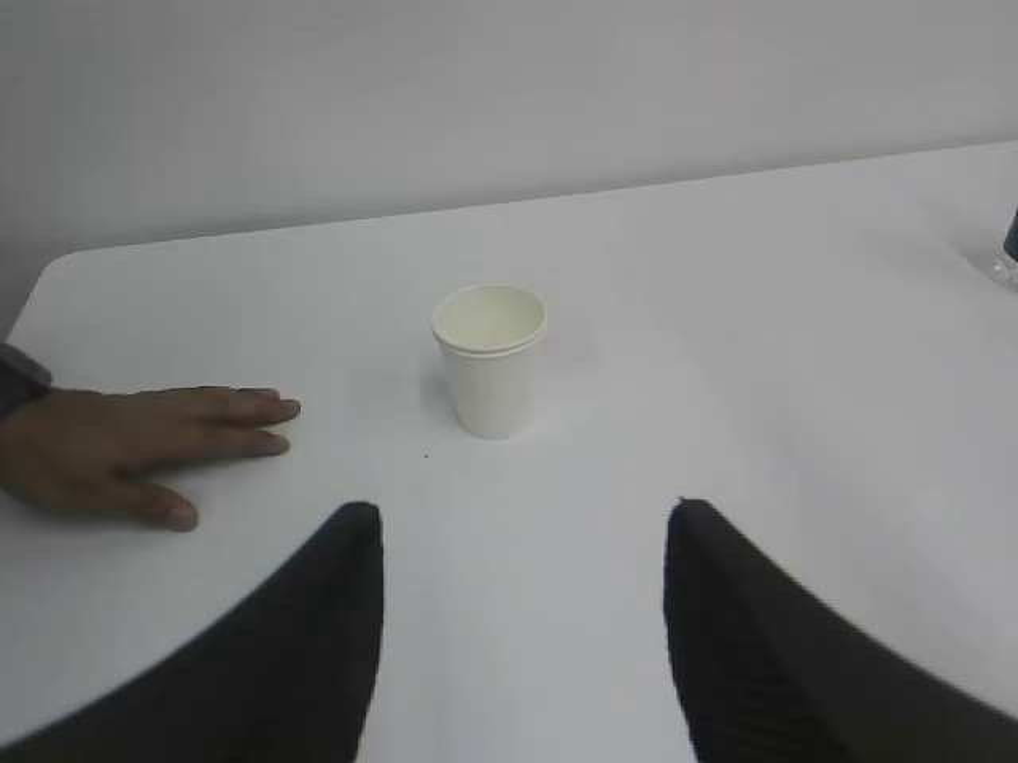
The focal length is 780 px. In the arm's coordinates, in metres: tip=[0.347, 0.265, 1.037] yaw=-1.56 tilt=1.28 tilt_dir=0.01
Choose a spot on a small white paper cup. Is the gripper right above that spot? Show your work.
Small white paper cup: at (490, 360)
Spot straight below the gripper: below the image
Error right in the image ≈ -0.015 m
Error up in the image ≈ 0.303 m
Image right, in the arm's axes = (cos(yaw), sin(yaw)) = (cos(-1.56), sin(-1.56)) = (0.011, -1.000)
Image up, in the arm's axes = (-sin(yaw), cos(yaw)) = (1.000, 0.011)
Move = error right · image right + error up · image up = -0.015 · (0.011, -1.000) + 0.303 · (1.000, 0.011) = (0.303, 0.018) m
New position = tip + move = (0.347, 0.265) + (0.303, 0.018) = (0.650, 0.283) m
Distance to move = √(0.303² + 0.018²) = 0.304 m
Lined up (within 0.02 m)? 0.304 ≥ 0.02, so no
